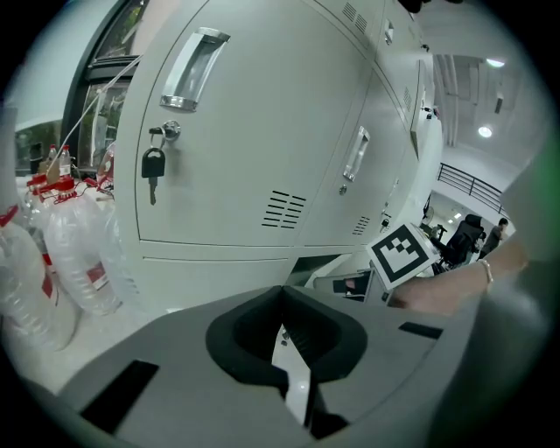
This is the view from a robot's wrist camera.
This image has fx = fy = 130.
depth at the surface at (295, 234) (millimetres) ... 259
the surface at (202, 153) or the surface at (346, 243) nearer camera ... surface at (202, 153)
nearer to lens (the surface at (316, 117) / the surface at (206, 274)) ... surface at (316, 117)
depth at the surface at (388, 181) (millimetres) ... 345
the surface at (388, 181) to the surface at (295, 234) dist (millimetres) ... 365
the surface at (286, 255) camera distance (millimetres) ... 279
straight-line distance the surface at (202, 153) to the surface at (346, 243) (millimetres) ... 421
